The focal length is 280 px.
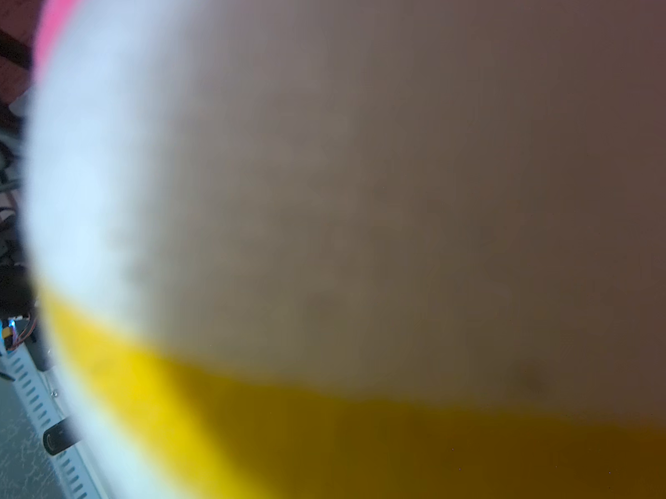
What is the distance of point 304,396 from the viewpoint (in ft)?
0.20

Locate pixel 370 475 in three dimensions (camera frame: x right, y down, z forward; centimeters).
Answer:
(0.7, 4.2, 5.7)

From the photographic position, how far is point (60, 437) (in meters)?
0.32

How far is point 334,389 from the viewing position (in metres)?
0.06

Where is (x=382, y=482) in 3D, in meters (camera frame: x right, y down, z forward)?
(0.009, 0.042, 0.055)

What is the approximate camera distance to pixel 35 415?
0.36 metres

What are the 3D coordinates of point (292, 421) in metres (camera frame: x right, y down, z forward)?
(-0.008, 0.033, 0.059)

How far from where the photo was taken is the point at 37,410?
365 mm

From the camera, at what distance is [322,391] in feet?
0.20

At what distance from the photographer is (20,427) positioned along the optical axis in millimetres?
365

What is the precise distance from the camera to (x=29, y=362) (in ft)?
1.22

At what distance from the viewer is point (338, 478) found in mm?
58
